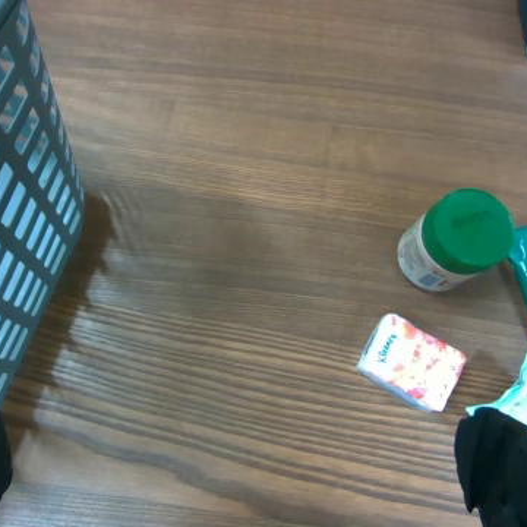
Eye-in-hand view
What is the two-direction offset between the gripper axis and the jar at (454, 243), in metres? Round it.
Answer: Move 0.17 m to the right and 0.08 m down.
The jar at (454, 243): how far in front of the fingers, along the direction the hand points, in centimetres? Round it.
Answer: 27 cm from the fingertips.
